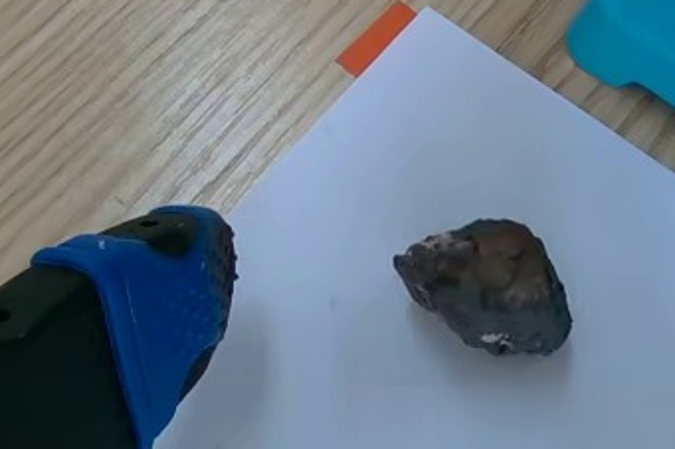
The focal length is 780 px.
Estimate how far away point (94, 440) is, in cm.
8.5
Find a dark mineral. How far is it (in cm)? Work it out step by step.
Position in the image: (483, 275)
Endpoints: (441, 317), (552, 265)
Apparent size = sqrt((552 - 441)^2 + (317 - 265)^2) = 123 px
Actual size: about 1.8 cm
Depth = focal length * actual size / apparent size = 780 * 1.8 / 123 = 11.4 cm
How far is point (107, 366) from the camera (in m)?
0.09
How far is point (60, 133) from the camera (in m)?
0.14
